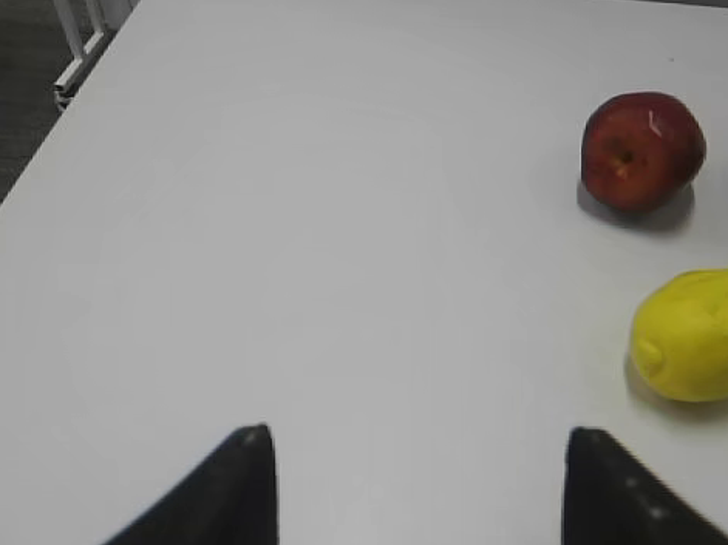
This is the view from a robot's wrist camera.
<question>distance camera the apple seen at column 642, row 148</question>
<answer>16.1 in</answer>
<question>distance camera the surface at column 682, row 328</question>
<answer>13.2 in</answer>
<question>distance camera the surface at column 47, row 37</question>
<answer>73.7 in</answer>
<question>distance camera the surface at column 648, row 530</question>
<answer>3.4 in</answer>
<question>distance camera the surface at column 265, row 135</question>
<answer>19.9 in</answer>
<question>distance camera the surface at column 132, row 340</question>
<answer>15.9 in</answer>
